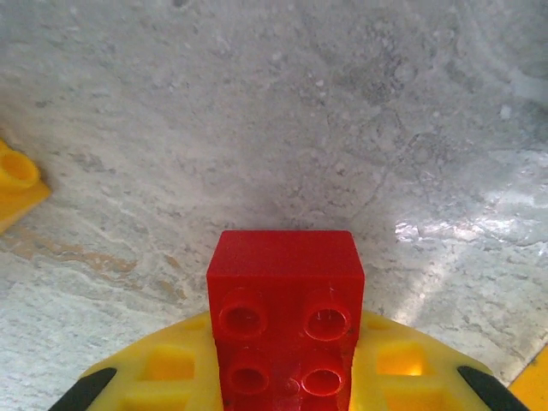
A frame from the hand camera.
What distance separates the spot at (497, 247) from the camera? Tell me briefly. The depth is 3.4in.
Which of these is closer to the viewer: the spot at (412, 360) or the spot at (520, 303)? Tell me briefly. The spot at (412, 360) is the nearer one.
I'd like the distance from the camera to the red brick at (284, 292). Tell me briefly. About 2.7in from the camera.
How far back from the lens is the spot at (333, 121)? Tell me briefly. 3.0in.
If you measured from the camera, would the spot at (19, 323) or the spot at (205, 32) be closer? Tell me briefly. Closer: the spot at (205, 32)
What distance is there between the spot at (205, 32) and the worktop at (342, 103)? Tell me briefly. It's about 1.3in.
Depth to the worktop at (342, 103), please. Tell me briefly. Roughly 2.9in from the viewpoint.
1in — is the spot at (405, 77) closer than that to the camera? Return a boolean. False
